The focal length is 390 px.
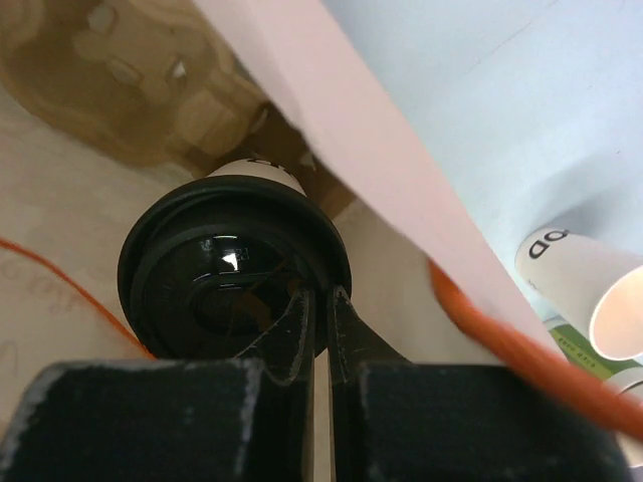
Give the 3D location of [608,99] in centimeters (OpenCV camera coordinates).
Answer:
(25.7, -12.4, 34.5)

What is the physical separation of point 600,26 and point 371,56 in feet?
0.654

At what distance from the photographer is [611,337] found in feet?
1.077

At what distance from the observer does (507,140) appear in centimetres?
34.0

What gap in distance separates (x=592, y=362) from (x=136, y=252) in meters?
0.411

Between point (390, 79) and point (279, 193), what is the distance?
20.6cm

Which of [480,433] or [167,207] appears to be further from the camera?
[167,207]

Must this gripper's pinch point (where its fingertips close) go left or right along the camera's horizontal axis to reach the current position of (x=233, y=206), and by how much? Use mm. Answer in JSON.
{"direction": "left", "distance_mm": 30}

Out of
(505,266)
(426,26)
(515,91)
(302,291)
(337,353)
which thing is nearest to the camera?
(337,353)

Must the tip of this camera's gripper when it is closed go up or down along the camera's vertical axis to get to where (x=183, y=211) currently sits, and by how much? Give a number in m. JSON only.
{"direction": "up", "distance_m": 0.027}

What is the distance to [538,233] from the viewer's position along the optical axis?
37.8 centimetres

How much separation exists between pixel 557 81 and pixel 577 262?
0.154 m

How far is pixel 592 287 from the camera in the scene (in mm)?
293

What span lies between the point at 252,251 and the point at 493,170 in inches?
11.16

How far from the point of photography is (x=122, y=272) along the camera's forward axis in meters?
0.142

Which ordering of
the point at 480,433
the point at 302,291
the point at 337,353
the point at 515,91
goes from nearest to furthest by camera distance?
the point at 480,433 < the point at 337,353 < the point at 302,291 < the point at 515,91

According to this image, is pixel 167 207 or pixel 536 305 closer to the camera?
pixel 167 207

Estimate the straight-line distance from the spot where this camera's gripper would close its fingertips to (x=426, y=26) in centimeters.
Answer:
24.0

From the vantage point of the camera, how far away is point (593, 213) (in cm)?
39.0

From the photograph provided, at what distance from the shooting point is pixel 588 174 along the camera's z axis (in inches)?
14.60

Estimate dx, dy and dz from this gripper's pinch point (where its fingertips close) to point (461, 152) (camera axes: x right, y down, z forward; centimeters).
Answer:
(12.1, -9.2, 18.6)

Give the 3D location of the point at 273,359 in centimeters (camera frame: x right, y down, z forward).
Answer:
(-0.9, 2.4, 7.6)

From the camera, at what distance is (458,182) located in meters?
0.346

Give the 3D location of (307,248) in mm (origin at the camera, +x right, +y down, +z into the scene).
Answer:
(-5, 3, 140)

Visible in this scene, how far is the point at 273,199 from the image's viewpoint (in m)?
0.139
